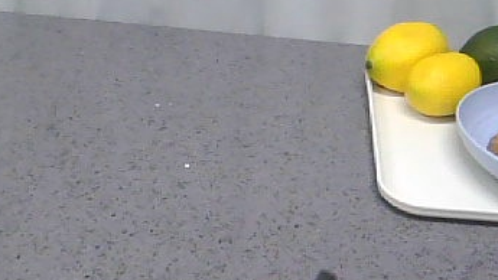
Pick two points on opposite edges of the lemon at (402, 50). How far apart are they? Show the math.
True size: about 7.8 cm
Endpoints: (372, 79), (432, 23)
Size in pixels = sqrt((432 - 372)^2 + (79 - 23)^2) = 82 px
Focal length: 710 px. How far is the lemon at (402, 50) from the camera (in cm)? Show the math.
Distance = focal length * true size / size in pixels = 710 * 7.8 / 82 = 67.5 cm
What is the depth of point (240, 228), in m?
0.49
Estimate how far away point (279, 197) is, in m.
0.53
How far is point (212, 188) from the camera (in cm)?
53.4
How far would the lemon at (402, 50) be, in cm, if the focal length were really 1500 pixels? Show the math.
Distance = focal length * true size / size in pixels = 1500 * 7.8 / 82 = 142.7 cm
